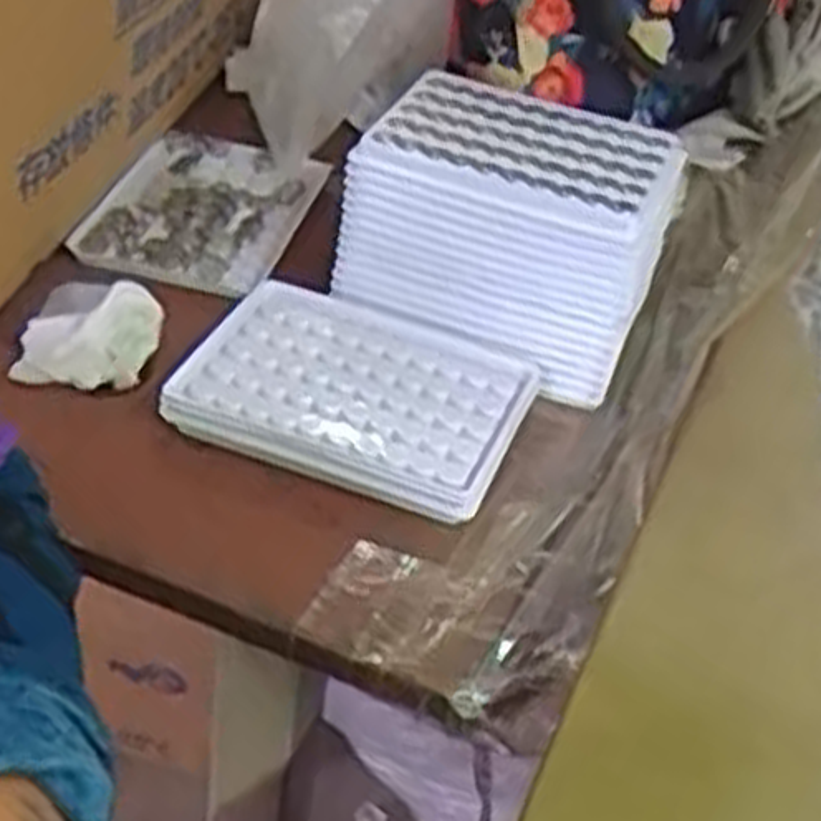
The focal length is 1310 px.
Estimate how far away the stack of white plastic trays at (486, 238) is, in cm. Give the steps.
Edge pixels: (344, 166), (657, 265)
True size ≈ 14.5 cm
Size in pixels = sqrt((657 - 344)^2 + (265 - 166)^2) = 328 px
Depth = focal length * true size / size in pixels = 1310 * 14.5 / 328 = 57.9 cm
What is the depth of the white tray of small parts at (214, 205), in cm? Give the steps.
Edge pixels: (65, 245), (331, 166)
True size ≈ 13.5 cm
Size in pixels = sqrt((331 - 65)^2 + (245 - 166)^2) = 277 px
Depth = focal length * true size / size in pixels = 1310 * 13.5 / 277 = 63.8 cm
